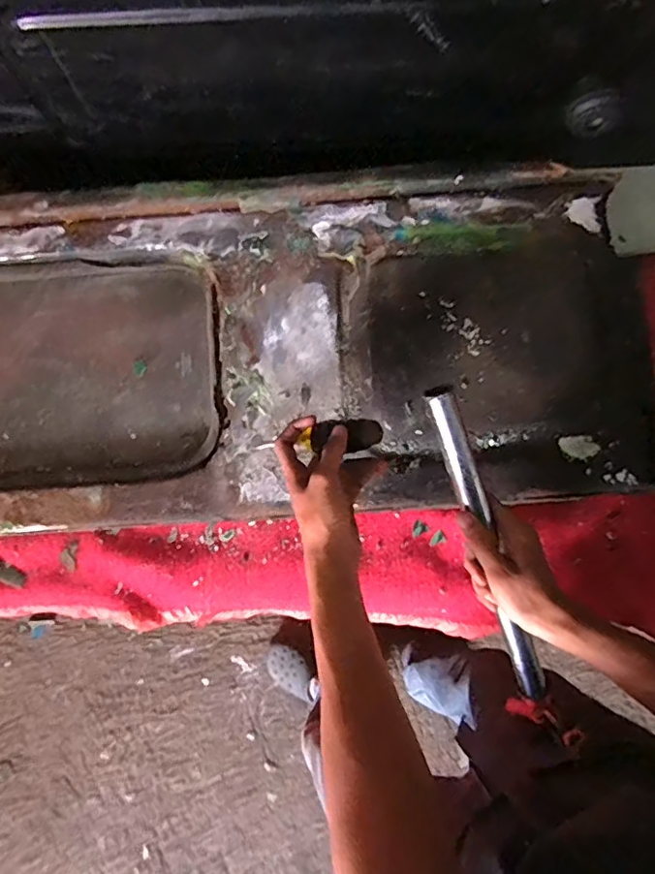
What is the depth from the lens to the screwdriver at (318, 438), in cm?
56.3
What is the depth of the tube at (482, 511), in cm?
51.8
